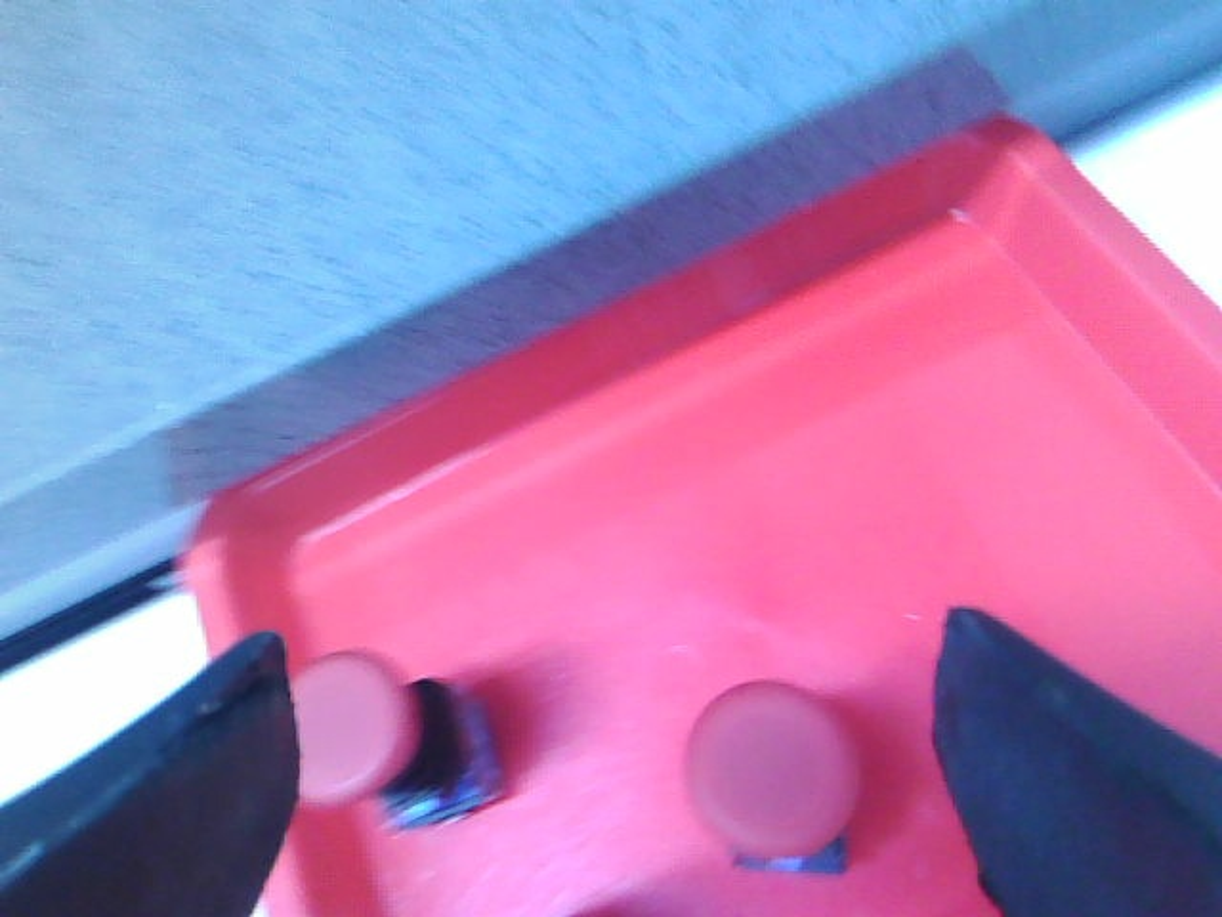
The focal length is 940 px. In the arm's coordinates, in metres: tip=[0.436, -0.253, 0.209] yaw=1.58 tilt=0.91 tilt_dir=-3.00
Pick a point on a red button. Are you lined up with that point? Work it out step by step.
Red button: at (774, 772)
Spot straight below the gripper: (715, 830)
Error right in the image ≈ 0.014 m
Error up in the image ≈ 0.011 m
Image right, in the arm's axes = (cos(yaw), sin(yaw)) = (cos(1.58), sin(1.58)) = (-0.009, 1.000)
Image up, in the arm's axes = (-sin(yaw), cos(yaw)) = (-1.000, -0.009)
Move = error right * image right + error up * image up = 0.014 * (-0.009, 1.000) + 0.011 * (-1.000, -0.009) = (-0.011, 0.014) m
Target = tip + move = (0.436, -0.253) + (-0.011, 0.014) = (0.425, -0.239) m
Distance to move = sqrt((-0.011)^2 + 0.014^2) = 0.018 m
Lined up (within 0.02 m)? 0.018 < 0.02, so yes
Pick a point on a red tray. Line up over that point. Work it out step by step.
Red tray: at (930, 396)
Spot straight below the gripper: (715, 830)
Error right in the image ≈ 0.078 m
Error up in the image ≈ 0.142 m
Image right, in the arm's axes = (cos(yaw), sin(yaw)) = (cos(1.58), sin(1.58)) = (-0.009, 1.000)
Image up, in the arm's axes = (-sin(yaw), cos(yaw)) = (-1.000, -0.009)
Move = error right * image right + error up * image up = 0.078 * (-0.009, 1.000) + 0.142 * (-1.000, -0.009) = (-0.143, 0.077) m
Target = tip + move = (0.436, -0.253) + (-0.143, 0.077) = (0.293, -0.176) m
Distance to move = sqrt((-0.143)^2 + 0.077^2) = 0.162 m
Lined up already (within 0.02 m)? 0.162 >= 0.02, so no
